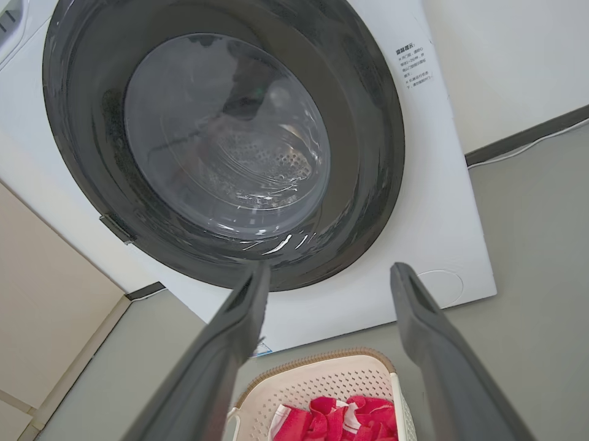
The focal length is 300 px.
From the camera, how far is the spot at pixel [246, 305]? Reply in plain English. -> From the viewpoint of this photo, the spot at pixel [246, 305] is 8.8 centimetres away.
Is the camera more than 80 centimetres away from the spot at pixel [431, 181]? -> nope
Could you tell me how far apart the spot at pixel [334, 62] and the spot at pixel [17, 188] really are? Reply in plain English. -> The spot at pixel [334, 62] and the spot at pixel [17, 188] sit about 137.6 centimetres from each other.
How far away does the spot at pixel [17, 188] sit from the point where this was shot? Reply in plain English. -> The spot at pixel [17, 188] is at a depth of 119.3 centimetres.
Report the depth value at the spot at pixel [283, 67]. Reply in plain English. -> The distance from the camera to the spot at pixel [283, 67] comes out to 37.9 centimetres.
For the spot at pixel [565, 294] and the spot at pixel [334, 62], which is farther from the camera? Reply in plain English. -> Comparing how far the spot at pixel [565, 294] and the spot at pixel [334, 62] are from the camera, the farther is the spot at pixel [565, 294].
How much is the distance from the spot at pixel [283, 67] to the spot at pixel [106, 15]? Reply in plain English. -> The straight-line distance between the spot at pixel [283, 67] and the spot at pixel [106, 15] is 21.1 centimetres.
